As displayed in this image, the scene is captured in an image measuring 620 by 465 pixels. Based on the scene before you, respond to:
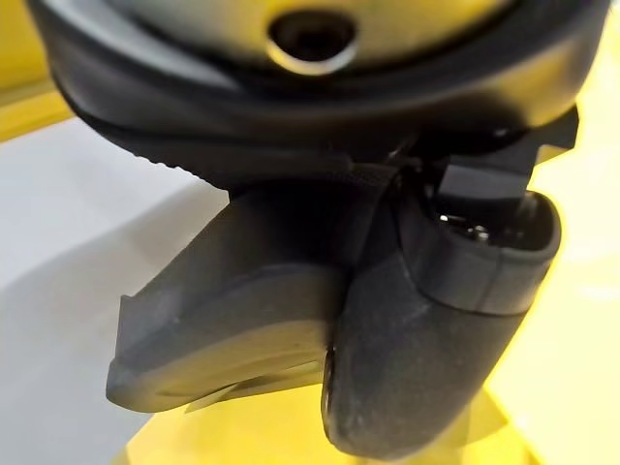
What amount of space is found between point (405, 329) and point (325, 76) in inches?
2.15

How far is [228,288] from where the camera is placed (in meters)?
0.083

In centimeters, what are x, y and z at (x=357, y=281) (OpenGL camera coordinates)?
(1.0, -0.8, -7.7)

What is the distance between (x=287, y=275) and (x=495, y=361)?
5.7 centimetres

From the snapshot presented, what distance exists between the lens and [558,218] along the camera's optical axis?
2.39 inches

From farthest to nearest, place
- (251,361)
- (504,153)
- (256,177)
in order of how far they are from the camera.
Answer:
(251,361) > (256,177) > (504,153)

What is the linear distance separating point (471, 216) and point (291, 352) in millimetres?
75

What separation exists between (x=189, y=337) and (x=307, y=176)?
0.066 m

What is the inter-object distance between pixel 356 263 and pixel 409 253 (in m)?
0.018

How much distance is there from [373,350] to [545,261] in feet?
0.141

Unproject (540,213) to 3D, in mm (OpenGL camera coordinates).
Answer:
(47, 8, -61)

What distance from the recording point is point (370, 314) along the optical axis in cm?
7.4

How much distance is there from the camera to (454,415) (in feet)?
0.269

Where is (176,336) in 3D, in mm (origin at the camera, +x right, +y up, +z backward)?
(-47, -28, -96)

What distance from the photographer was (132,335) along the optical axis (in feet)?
0.343

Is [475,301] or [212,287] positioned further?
[212,287]

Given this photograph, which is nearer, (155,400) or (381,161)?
(381,161)

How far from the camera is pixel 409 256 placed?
63 mm

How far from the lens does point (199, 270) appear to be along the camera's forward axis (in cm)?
9.2

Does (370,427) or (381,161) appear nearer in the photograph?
(381,161)

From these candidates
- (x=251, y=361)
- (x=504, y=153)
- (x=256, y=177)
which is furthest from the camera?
(x=251, y=361)

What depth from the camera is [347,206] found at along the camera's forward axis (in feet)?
0.259

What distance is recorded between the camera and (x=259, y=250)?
80mm
